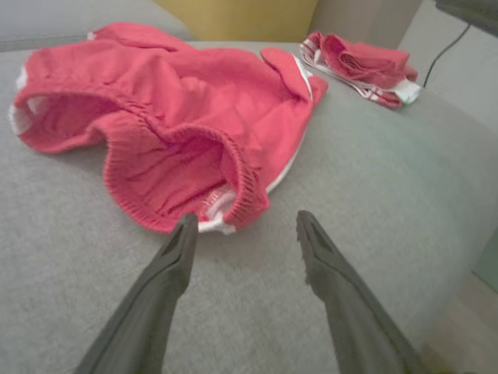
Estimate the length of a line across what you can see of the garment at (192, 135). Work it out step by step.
Actual size ≈ 18.0 cm
Edges: (12, 104), (296, 154)
Size in the image = √((296 - 12)² + (154 - 104)²) = 288 px
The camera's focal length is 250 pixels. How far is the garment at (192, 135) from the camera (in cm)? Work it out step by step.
Depth = focal length × actual size / size in the image = 250 × 18.0 / 288 = 15.6 cm
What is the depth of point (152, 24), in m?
0.538
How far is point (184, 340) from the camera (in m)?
0.121
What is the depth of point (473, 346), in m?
0.538
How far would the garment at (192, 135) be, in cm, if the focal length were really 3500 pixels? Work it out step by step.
Depth = focal length × actual size / size in the image = 3500 × 18.0 / 288 = 218.8 cm
